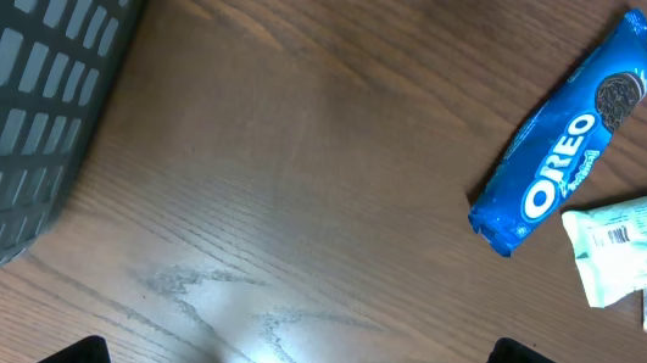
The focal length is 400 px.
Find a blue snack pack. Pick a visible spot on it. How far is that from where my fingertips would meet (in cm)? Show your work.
Where the fingertips would meet: at (290, 360), depth: about 9.5 cm
Blue snack pack: at (558, 144), depth: about 29.1 cm
Forward = object depth - fingertip depth = 29.1 - 9.5 = 19.6 cm
Right of the fingertips: about 19.7 cm
Down from the fingertips: about -9.0 cm
Distance = sqrt(forward^2 + right^2 + down^2) = sqrt(19.6^2 + 19.7^2 + (-9.0)^2) = 29.2 cm
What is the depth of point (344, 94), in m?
0.32
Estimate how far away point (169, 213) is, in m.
0.33
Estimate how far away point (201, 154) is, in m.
0.33
